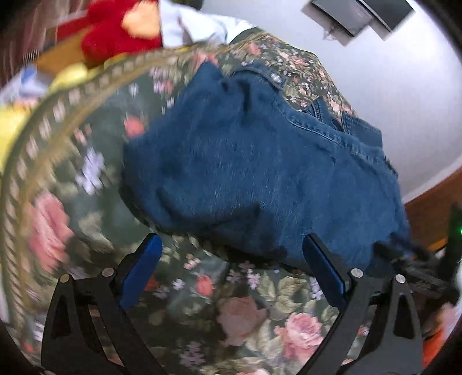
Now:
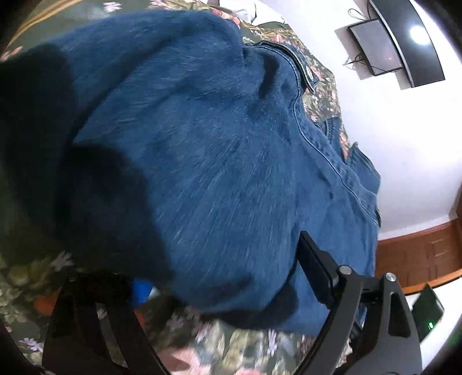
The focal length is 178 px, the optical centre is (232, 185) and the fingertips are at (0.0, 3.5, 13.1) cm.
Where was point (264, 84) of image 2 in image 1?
[246, 101]
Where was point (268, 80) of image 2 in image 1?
[247, 98]
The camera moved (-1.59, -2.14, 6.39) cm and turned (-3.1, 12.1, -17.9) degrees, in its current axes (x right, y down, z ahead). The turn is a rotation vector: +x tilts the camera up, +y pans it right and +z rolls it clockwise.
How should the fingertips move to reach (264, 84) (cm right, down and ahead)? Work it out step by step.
Same point in image 1: (246, 101)
Lens distortion: noticeable, but triangulation still works here
Corrected for the turn = (246, 101) rotated by (3.1, -12.1, 17.9) degrees = (236, 93)
Parallax in x = 236 - 264 = -28 px
Pixels from centre = 236 - 232 = 4 px
Depth = (focal length * move right - pixels from centre * move ahead) / parallax = (178 * (-1.59) - 4 * 6.39) / (-28) = (-283.02 - 25.56) / (-28) = -308.58 / (-28) = 11.0 cm
Right of the camera: about 2.3 cm
Down from the camera: about -7.1 cm
From the fingertips = (right, down, depth) - fingertips = (2.3, -7.1, 11.0) - (0.0, 3.5, 13.1) = (2.3, -10.6, -2.1) cm
Would closing now pinch that exact spot? no
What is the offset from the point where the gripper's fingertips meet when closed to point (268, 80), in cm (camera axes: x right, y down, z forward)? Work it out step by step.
Same point in image 1: (247, 98)
Lens distortion: noticeable, but triangulation still works here
Corrected for the turn = (247, 98) rotated by (3.1, -12.1, 17.9) degrees = (238, 90)
Parallax in x = 238 - 268 = -30 px
Pixels from centre = 238 - 232 = 6 px
Depth = (focal length * move right - pixels from centre * move ahead) / parallax = (178 * (-1.59) - 6 * 6.39) / (-30) = (-283.02 - 38.34) / (-30) = -321.36 / (-30) = 10.7 cm
Right of the camera: about 2.5 cm
Down from the camera: about -7.3 cm
From the fingertips = (right, down, depth) - fingertips = (2.5, -7.3, 10.7) - (0.0, 3.5, 13.1) = (2.5, -10.8, -2.4) cm
Would closing now pinch that exact spot? no
